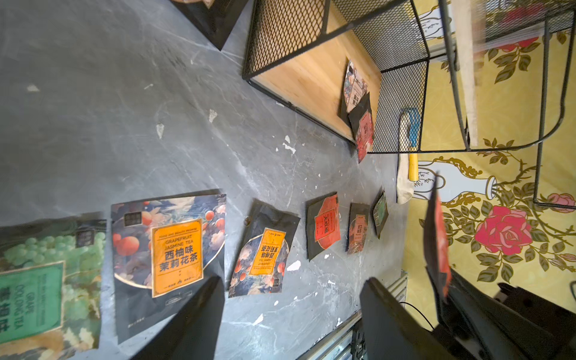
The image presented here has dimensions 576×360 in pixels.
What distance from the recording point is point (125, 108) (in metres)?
0.135

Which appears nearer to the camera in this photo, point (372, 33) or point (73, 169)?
point (73, 169)

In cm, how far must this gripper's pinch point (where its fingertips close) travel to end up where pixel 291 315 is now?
21.9

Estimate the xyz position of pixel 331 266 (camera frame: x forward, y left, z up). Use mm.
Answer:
(338, -70, -144)

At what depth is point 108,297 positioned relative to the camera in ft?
0.445

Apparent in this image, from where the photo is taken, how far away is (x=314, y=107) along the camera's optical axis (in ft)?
0.836

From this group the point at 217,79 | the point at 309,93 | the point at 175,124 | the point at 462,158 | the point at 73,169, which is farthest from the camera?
the point at 462,158

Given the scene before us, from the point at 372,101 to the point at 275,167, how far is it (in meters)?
0.253

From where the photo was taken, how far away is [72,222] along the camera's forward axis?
0.396ft

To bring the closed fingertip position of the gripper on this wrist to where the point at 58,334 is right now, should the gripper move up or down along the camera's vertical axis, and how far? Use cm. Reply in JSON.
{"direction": "down", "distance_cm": 3.7}

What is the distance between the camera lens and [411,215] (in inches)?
28.34

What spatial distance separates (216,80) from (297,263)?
228mm

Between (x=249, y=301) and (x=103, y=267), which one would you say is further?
(x=249, y=301)

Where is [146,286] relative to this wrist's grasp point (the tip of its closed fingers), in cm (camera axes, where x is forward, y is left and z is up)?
(5.2, 10.6, -2.7)

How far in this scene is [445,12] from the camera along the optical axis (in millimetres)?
100

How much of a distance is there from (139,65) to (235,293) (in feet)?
0.656

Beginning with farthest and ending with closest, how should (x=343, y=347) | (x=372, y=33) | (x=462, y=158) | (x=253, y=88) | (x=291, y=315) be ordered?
(x=462, y=158) > (x=343, y=347) > (x=372, y=33) > (x=291, y=315) > (x=253, y=88)

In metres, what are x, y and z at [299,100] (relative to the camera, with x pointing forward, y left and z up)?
(0.236, -0.011, 0.082)

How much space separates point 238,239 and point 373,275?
16.12 inches

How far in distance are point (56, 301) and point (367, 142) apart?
39.2 centimetres

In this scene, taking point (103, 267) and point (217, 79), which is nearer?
point (103, 267)

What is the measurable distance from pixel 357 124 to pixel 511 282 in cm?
65.2

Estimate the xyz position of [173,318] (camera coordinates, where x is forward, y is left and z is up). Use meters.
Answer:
(0.067, 0.039, -0.045)

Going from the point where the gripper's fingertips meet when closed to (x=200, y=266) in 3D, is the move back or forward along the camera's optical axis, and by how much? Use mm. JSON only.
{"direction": "forward", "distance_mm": 80}

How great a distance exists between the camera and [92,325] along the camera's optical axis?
0.129 metres

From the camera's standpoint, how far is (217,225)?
18.5 cm

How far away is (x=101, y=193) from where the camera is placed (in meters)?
0.129
